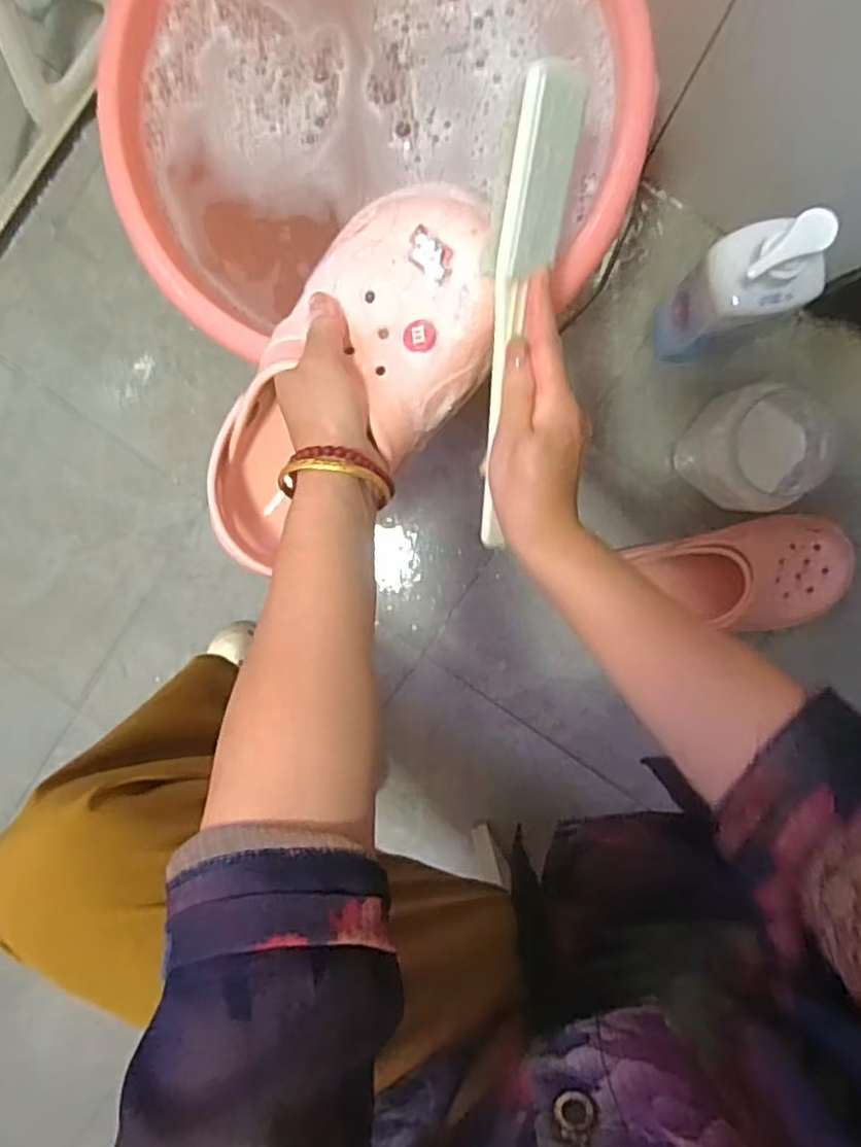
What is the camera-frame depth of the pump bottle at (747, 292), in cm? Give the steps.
Edge pixels: (653, 326), (838, 231)
Actual size across the line of sight ≈ 17.7 cm
Apparent size = √((838 − 653)² + (326 − 231)²) = 208 px
Focal length ≈ 700 px
Depth = focal length × actual size ÷ apparent size = 700 × 17.7 ÷ 208 = 59.6 cm
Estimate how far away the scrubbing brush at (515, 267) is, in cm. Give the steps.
Edge pixels: (573, 60), (482, 544)
Actual size across the line of sight ≈ 27.7 cm
Apparent size = √((573 − 482)² + (544 − 60)²) = 492 px
Depth = focal length × actual size ÷ apparent size = 700 × 27.7 ÷ 492 = 39.4 cm
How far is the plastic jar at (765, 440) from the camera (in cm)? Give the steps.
Edge pixels: (674, 449), (837, 448)
Actual size across the line of sight ≈ 15.8 cm
Apparent size = √((837 − 674)² + (449 − 448)²) = 163 px
Depth = focal length × actual size ÷ apparent size = 700 × 15.8 ÷ 163 = 67.9 cm
